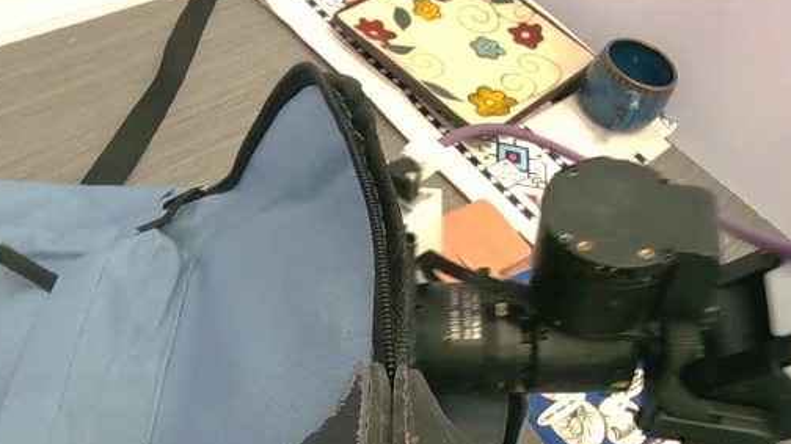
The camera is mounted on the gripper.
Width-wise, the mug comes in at nine centimetres.
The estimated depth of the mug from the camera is fifty-eight centimetres.
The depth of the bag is thirty-nine centimetres.
